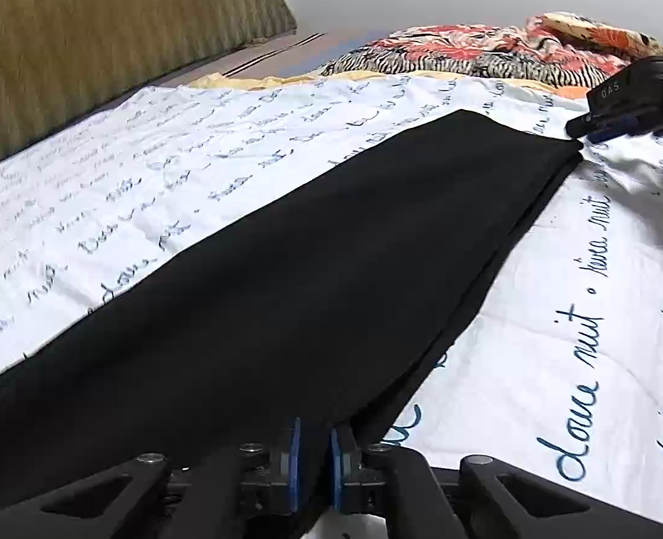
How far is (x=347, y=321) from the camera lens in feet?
0.631

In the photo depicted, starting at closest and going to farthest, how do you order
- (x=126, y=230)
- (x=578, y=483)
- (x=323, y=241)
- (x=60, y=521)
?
(x=60, y=521), (x=578, y=483), (x=323, y=241), (x=126, y=230)

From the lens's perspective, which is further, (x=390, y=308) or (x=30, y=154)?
(x=30, y=154)

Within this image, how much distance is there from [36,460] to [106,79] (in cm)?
132.4

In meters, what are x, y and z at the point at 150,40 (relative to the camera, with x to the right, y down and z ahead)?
(-0.566, -0.749, 1.253)

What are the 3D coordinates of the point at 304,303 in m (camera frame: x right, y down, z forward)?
(-0.012, 0.015, 0.201)

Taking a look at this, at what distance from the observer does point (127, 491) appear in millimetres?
73

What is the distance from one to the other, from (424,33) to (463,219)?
3.286 ft

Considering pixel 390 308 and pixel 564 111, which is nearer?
pixel 390 308

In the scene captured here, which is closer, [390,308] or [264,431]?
[264,431]

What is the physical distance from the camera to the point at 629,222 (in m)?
0.249

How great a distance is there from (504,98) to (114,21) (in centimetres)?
121.9

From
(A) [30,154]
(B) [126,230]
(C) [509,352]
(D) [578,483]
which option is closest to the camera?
(D) [578,483]

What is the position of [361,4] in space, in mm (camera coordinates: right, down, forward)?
(127, -1081, 1637)

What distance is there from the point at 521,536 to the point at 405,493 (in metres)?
0.025

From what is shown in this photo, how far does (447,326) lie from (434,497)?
0.122 m

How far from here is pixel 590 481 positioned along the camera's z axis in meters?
0.124

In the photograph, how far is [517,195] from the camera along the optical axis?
0.269 metres

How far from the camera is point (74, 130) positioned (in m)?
0.680

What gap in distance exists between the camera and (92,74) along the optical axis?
1.116 m

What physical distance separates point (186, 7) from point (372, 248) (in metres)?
1.520

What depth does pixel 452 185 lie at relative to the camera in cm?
28.6

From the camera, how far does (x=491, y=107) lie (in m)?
0.435
